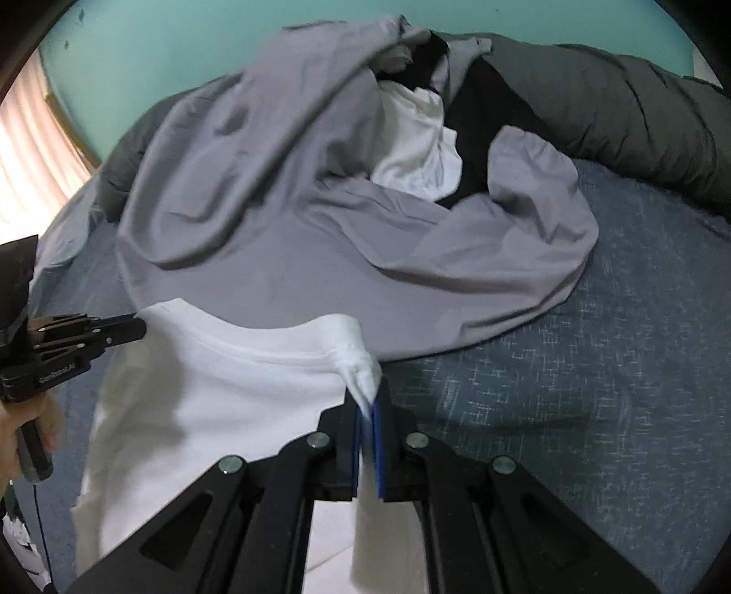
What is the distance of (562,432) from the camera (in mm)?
126

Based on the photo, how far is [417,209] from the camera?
0.20m

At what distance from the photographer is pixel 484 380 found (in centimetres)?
15.7

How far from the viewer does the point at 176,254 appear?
9.06 inches

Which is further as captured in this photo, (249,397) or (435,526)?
(249,397)

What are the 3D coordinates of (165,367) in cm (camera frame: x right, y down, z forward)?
(-15.8, 4.2, 17.7)

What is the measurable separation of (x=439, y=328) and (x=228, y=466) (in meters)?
0.14

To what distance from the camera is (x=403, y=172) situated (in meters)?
0.23

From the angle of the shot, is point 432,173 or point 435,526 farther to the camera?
point 432,173

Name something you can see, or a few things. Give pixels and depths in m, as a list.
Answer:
- blue-grey flecked sheet [571,411]: 0.130 m

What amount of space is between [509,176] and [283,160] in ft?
0.62

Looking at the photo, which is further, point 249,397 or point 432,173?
point 432,173

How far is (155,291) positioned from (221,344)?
153 mm

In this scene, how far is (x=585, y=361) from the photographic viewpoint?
143 mm

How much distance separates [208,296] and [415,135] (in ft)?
0.81

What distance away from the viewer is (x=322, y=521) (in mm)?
126

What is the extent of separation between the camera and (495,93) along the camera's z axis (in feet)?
0.74

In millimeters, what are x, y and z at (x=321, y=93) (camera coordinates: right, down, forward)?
(-38, -185, 181)
